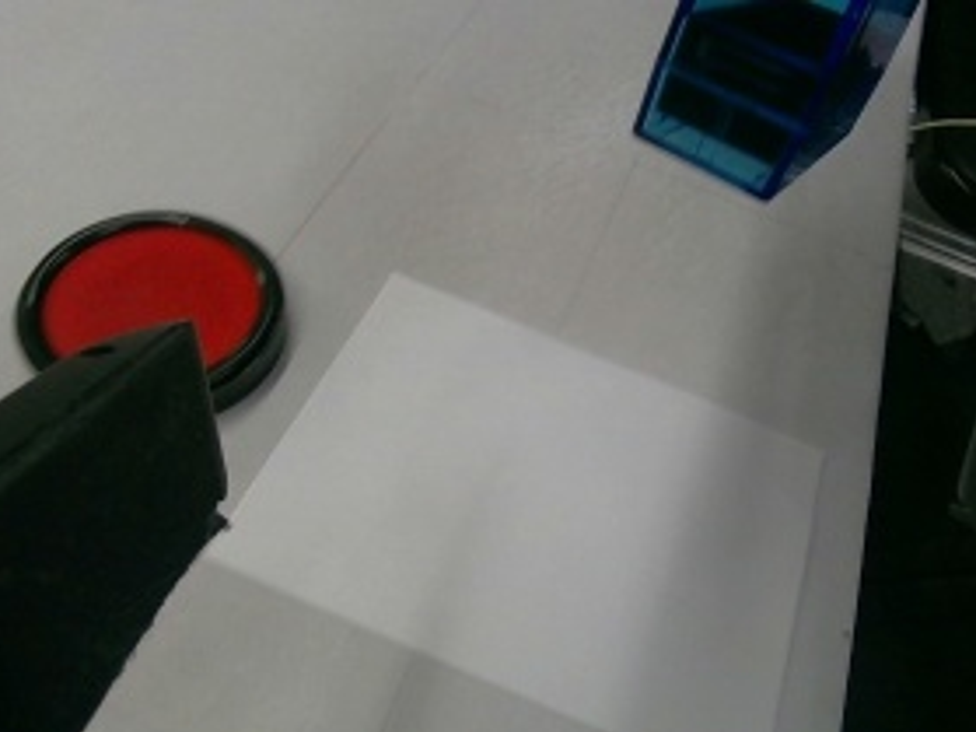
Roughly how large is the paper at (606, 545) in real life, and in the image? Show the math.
True span ≈ 14.9 cm
Endpoints: (300, 417), (794, 624)
Span in the image = √((794 − 300)² + (624 − 417)²) = 536 px
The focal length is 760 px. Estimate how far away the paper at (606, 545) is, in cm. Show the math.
Distance from the camera = focal length × true span ÷ span in the image = 760 × 14.9 ÷ 536 = 21.1 cm
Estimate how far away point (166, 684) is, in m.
0.17
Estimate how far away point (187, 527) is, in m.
0.08
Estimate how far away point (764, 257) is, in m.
0.28
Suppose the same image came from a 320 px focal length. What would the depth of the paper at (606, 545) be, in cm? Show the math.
Distance from the camera = focal length × true span ÷ span in the image = 320 × 14.9 ÷ 536 = 8.9 cm
